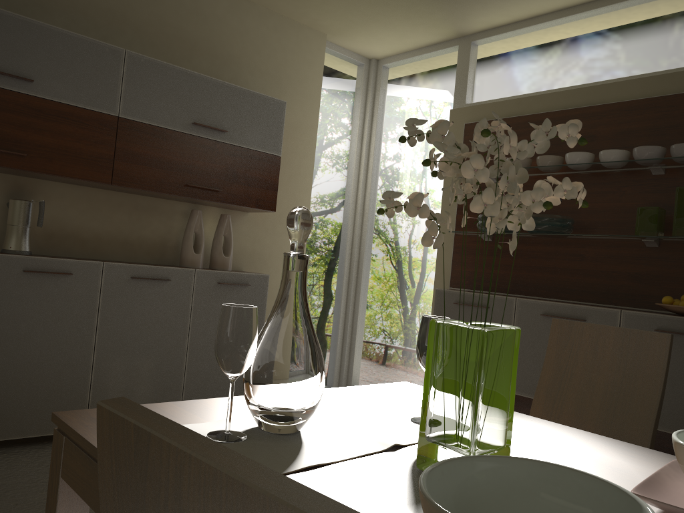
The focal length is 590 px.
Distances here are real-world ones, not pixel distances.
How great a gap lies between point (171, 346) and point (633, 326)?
2.64 meters

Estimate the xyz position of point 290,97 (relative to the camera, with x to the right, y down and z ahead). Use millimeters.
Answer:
(-403, -1241, 4616)

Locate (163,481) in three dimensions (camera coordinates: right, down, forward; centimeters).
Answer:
(-9, 12, 31)

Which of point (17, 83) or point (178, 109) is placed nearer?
point (17, 83)

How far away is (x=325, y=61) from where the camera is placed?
4986 mm

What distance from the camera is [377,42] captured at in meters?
4.90

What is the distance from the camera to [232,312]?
3.33 ft

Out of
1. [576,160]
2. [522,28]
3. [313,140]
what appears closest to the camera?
[576,160]

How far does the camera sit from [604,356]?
1.75 m

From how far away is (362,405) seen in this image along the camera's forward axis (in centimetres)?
139

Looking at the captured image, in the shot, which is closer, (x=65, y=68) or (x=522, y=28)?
(x=65, y=68)

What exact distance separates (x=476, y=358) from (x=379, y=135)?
4486 millimetres

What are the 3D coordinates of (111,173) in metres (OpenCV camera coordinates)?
(-1.31, -0.47, 3.38)

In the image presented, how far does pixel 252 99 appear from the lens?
3987 mm

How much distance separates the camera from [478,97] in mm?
4477

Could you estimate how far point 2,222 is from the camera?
3.33 metres

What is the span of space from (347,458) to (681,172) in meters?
3.02

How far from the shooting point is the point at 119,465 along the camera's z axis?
0.34 metres

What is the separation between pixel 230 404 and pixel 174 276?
276 centimetres

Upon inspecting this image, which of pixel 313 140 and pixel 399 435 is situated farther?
pixel 313 140

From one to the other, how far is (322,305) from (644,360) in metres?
3.58

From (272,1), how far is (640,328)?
10.8ft

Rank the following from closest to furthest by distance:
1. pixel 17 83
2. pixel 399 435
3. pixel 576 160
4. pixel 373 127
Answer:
pixel 399 435 < pixel 17 83 < pixel 576 160 < pixel 373 127
